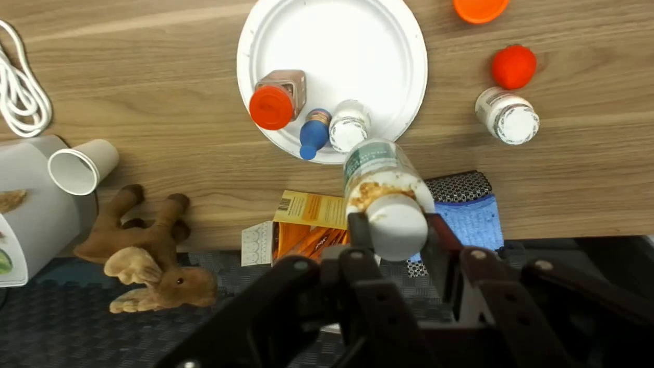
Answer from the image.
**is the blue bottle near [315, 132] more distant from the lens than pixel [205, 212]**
No

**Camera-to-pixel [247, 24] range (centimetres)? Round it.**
43 centimeters

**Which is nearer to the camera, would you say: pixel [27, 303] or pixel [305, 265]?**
Pixel [305, 265]

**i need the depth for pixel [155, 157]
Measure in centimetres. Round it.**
53 centimeters

